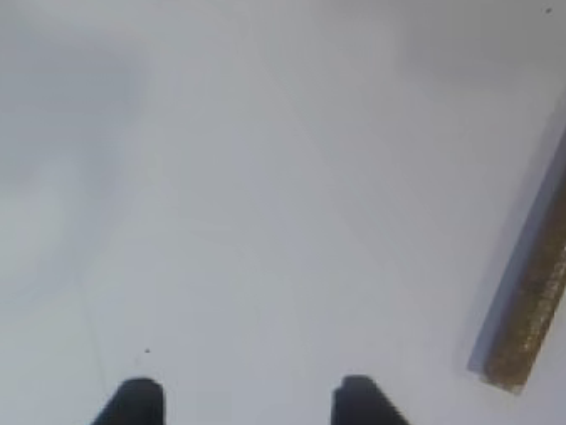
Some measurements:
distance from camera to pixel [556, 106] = 28.5 cm
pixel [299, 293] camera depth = 27.8 cm
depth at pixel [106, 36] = 26.2 cm
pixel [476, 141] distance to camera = 28.2 cm
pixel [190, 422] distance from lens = 27.7 cm
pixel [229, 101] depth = 26.9 cm
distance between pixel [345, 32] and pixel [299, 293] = 8.7 cm
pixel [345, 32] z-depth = 27.3 cm
